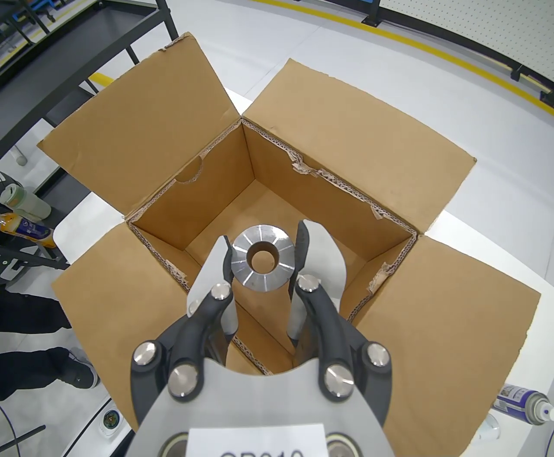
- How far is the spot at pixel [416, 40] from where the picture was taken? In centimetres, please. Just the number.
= 150
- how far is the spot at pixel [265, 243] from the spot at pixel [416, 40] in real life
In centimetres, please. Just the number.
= 234
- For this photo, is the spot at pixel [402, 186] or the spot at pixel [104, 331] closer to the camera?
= spot at pixel [104, 331]
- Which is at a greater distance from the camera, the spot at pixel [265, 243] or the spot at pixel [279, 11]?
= spot at pixel [279, 11]
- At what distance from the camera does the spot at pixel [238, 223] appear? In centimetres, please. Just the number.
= 43
